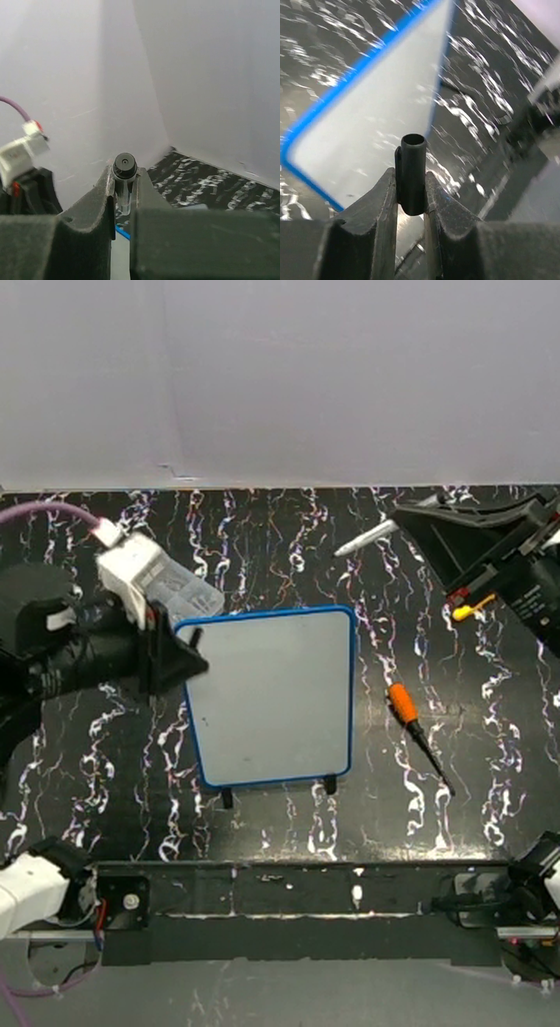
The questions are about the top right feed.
Teleop here, how wide is the short black cap located at (412,167) so I can set the jaws in mm? Reply in plain English.
In reality, the short black cap located at (412,167) is 14 mm wide.
